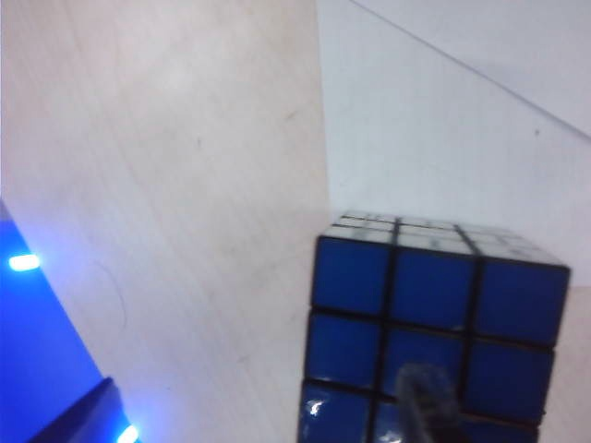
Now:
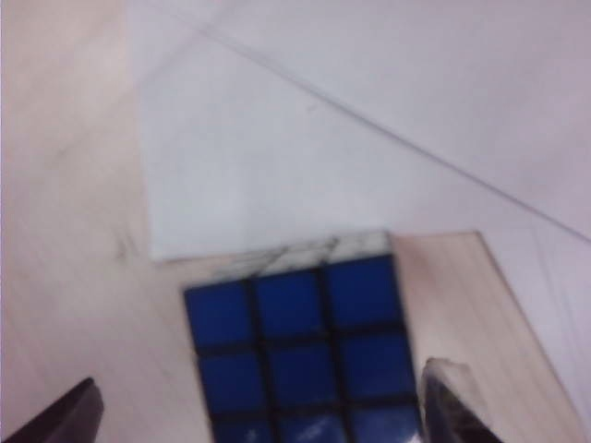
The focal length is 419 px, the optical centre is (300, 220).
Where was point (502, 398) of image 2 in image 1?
out of view
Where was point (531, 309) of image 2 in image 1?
out of view
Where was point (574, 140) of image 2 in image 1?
out of view
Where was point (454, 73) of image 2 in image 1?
out of view
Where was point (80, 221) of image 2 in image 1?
[282, 195]
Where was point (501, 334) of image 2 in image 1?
out of view
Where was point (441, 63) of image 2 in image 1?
out of view
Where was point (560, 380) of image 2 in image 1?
out of view
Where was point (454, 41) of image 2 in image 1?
out of view
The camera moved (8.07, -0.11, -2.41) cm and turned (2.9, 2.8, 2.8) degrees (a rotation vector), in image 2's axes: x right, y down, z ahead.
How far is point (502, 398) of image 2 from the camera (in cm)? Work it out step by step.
Match in image 1: out of view, so can't triangulate
Estimated depth ~ 16.3 cm
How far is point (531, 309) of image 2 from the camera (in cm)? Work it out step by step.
Match in image 1: out of view, so can't triangulate
Estimated depth ~ 15.8 cm
